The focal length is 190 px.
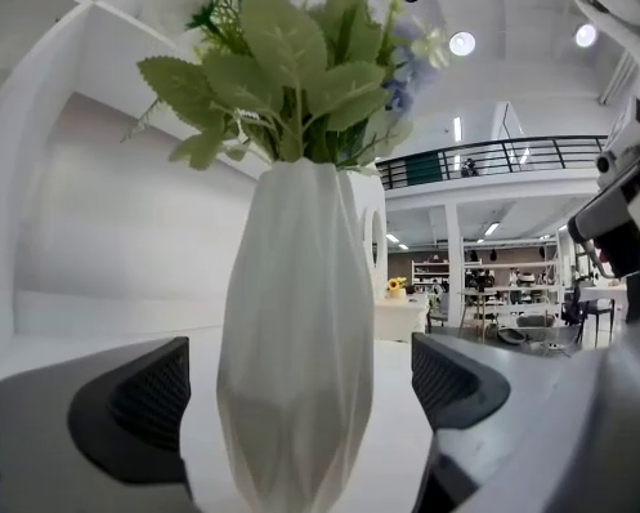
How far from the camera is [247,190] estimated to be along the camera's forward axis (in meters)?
0.67

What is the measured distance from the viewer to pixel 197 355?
0.32 metres

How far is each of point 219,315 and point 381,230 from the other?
5.852 feet

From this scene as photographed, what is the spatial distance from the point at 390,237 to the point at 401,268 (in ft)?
3.16

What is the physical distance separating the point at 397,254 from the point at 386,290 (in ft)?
12.15

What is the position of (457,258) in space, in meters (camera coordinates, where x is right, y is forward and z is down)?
(2.602, 3.309, 0.057)

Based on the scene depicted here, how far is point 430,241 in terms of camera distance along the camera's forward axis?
4564 mm

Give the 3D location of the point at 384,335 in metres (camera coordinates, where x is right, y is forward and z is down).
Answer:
(0.421, 1.204, 0.515)

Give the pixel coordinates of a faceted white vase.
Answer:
[298,357]

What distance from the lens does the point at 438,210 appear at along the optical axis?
136.13 inches

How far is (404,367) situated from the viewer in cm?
33.4

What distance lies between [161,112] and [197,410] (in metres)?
0.56

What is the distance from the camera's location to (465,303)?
3.34 metres

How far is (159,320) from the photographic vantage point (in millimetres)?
388

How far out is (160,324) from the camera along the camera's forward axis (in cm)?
38.9

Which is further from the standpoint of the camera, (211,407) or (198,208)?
(198,208)

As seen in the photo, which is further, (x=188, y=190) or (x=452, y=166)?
(x=452, y=166)

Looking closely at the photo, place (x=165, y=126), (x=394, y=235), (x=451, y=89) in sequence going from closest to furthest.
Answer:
(x=165, y=126) < (x=451, y=89) < (x=394, y=235)
